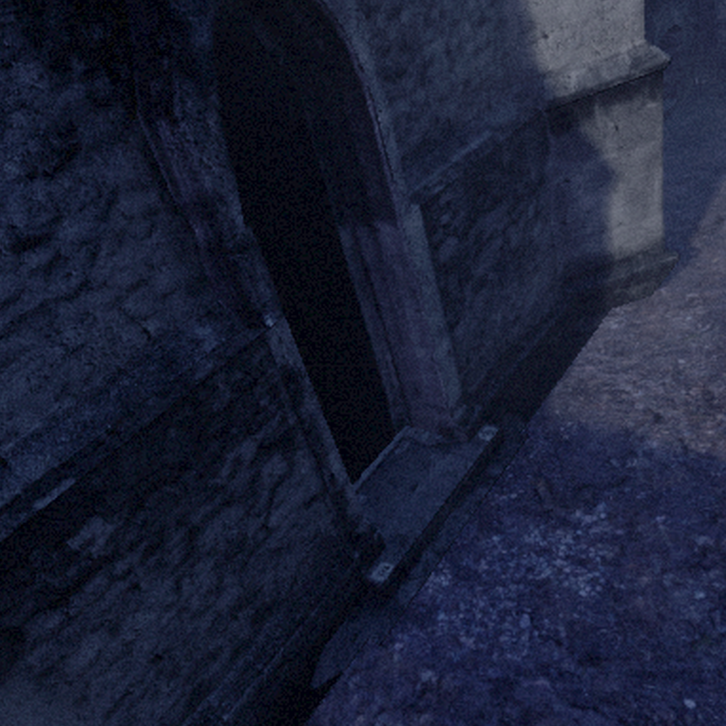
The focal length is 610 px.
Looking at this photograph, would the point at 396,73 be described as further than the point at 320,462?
Yes

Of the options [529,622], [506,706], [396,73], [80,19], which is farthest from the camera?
[396,73]

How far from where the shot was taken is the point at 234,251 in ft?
11.1

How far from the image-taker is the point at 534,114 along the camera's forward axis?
5.80 m

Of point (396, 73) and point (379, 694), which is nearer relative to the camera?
point (379, 694)

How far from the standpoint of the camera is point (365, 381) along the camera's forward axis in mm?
5408

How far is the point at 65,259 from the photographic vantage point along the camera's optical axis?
114 inches

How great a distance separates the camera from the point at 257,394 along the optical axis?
3.70 meters

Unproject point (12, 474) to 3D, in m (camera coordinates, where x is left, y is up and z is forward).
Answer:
(1.71, -0.54, 2.81)

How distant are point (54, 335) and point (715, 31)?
43.5 ft

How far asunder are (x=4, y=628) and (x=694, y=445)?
505cm

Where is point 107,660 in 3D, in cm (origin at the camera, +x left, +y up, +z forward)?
(140, -162, 316)

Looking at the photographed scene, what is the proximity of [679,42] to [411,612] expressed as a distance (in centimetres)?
1124

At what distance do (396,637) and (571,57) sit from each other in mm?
5299

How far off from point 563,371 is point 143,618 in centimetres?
467

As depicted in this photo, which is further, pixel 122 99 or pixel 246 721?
pixel 246 721

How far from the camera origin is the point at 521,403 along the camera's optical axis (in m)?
6.11

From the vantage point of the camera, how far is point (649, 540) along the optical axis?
4560mm

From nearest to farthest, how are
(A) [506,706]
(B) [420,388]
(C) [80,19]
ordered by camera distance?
(C) [80,19], (A) [506,706], (B) [420,388]

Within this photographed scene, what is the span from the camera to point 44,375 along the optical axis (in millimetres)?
2908

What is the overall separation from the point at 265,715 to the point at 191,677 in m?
0.72

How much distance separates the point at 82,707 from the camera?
10.1ft

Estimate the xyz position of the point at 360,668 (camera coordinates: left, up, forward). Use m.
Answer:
(0.03, -2.17, 4.26)
